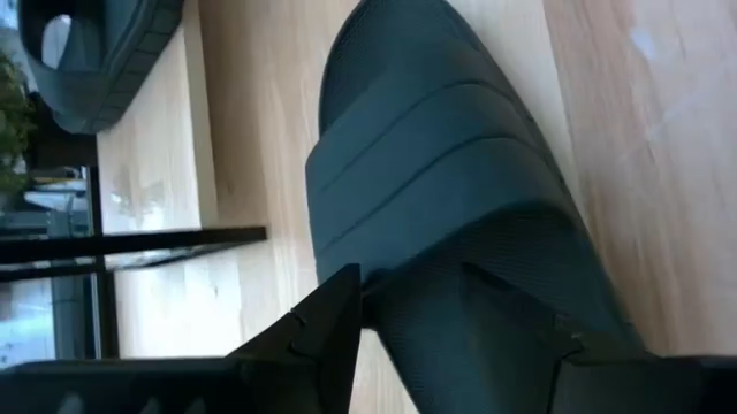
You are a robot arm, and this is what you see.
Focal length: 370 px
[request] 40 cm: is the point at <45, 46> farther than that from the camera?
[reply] No
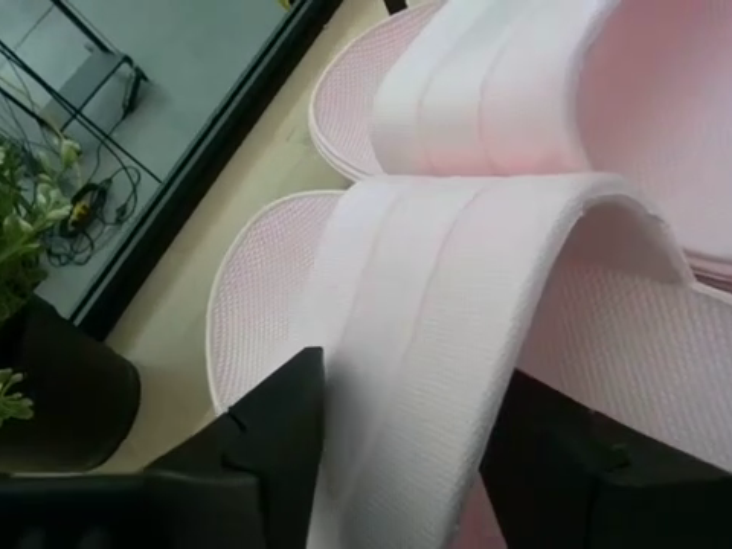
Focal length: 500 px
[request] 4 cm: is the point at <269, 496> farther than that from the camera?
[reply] Yes
